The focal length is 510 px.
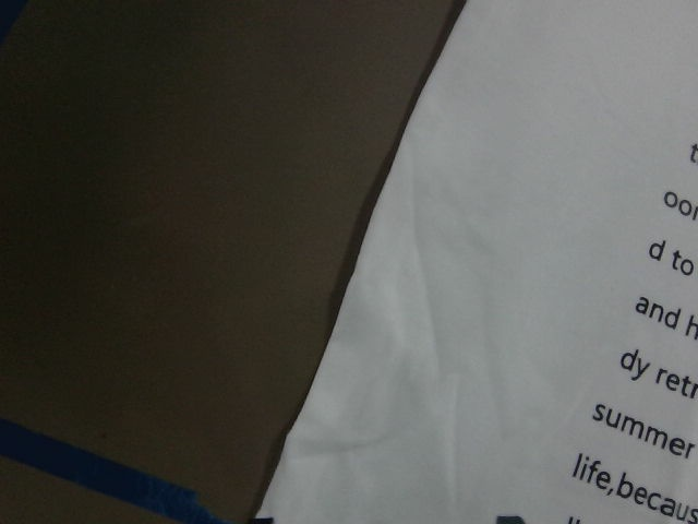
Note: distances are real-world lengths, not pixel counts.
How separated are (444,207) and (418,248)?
0.018m

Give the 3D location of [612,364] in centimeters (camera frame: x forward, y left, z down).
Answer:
(19.3, -10.0, 3.8)

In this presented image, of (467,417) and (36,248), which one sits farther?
(467,417)

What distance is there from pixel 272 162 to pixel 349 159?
0.089 ft

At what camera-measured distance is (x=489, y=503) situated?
0.180 meters

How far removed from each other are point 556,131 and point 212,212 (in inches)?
5.24

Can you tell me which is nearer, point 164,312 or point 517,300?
point 164,312

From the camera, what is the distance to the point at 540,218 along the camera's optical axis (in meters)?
0.191

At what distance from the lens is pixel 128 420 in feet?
0.527

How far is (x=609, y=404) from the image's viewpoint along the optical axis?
191 mm

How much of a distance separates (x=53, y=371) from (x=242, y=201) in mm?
79

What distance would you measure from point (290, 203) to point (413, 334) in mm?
63

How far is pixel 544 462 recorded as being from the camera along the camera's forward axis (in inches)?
7.26

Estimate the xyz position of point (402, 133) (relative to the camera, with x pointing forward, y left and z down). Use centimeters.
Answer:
(18.5, -1.9, -4.8)

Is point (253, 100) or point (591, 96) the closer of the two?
point (253, 100)

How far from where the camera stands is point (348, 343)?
174 mm

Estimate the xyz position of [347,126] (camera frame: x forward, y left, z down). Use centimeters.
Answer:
(18.1, 0.1, -4.9)

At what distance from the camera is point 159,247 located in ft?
0.544

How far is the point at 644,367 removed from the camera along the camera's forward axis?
195 millimetres

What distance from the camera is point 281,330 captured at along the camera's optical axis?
0.564ft

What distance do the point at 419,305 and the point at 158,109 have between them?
111 millimetres
